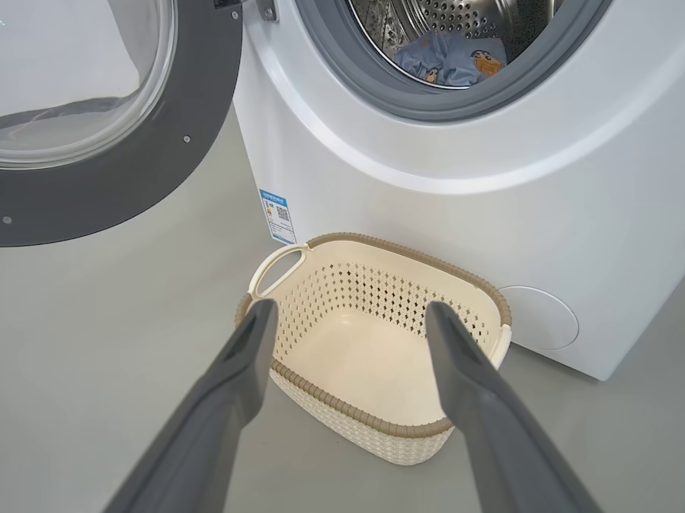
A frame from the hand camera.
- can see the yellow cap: NO.
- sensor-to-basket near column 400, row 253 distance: 0.467 m.
